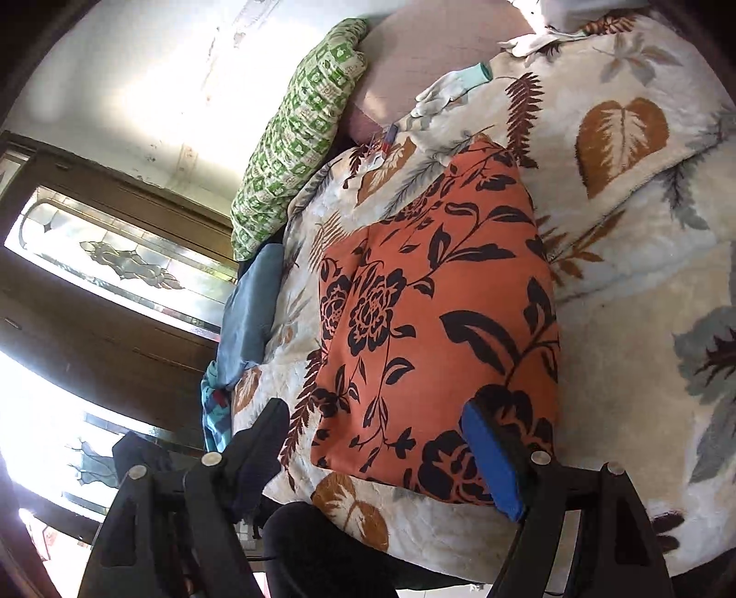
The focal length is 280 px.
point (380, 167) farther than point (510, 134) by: 22 cm
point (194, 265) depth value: 107 cm
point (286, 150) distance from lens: 54 cm
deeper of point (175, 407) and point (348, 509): Point (175, 407)
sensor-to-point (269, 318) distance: 59 cm
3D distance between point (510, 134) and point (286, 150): 49 cm
